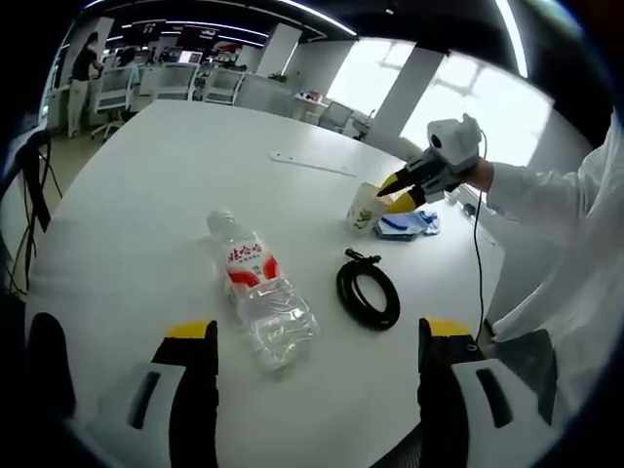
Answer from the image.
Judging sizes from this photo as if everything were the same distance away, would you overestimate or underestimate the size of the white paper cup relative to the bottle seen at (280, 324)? underestimate
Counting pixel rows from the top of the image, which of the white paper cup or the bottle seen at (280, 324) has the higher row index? the bottle
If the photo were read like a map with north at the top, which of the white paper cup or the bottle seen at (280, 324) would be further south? the bottle
